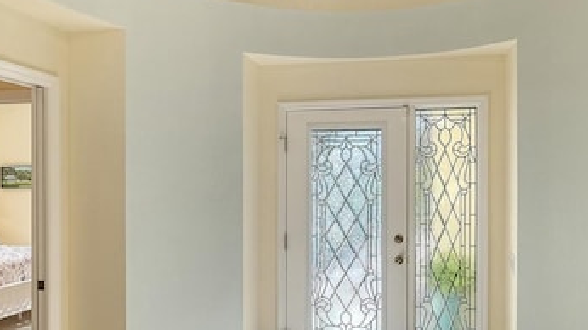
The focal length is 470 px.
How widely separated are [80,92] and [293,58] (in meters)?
1.34

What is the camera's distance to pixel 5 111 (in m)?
6.23

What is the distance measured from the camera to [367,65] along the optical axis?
339 centimetres

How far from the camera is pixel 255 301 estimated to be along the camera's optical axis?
3.51 metres

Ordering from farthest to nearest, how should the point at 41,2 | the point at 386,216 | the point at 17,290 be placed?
the point at 17,290
the point at 386,216
the point at 41,2

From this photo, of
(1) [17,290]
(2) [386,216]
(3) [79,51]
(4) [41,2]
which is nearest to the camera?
(4) [41,2]

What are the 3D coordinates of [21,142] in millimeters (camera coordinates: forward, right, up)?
(6181, -3375, 276)

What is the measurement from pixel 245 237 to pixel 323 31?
1506 mm

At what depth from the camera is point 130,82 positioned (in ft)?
9.09

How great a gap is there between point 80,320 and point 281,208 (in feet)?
4.85

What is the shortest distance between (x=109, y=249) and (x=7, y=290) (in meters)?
2.74

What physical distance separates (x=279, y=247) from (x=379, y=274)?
78 centimetres

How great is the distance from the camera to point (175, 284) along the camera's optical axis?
2.97m

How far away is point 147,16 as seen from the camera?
2856 millimetres

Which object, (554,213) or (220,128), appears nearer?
(554,213)

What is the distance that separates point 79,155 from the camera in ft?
9.19

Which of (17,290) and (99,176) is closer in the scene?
(99,176)

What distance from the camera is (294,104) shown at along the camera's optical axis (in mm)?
3519

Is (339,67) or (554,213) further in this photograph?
(339,67)

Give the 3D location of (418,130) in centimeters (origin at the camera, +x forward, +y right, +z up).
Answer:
(335, 92, 25)

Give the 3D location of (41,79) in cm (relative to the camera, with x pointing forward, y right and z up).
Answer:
(265, -134, 46)

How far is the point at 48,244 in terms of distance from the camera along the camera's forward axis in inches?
106

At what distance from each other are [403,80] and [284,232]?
142 cm
